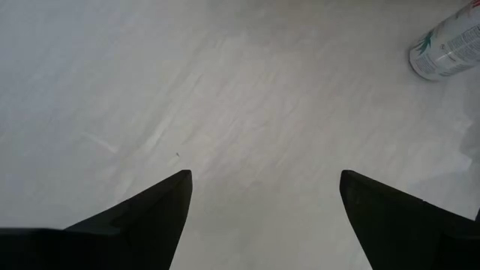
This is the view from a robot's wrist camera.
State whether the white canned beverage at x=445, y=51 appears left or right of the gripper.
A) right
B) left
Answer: A)
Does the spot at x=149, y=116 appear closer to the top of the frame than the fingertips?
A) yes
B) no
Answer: A)
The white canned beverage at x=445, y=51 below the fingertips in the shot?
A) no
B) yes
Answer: A)
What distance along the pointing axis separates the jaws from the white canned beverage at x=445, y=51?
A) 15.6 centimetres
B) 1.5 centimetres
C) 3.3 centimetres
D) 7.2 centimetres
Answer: A)
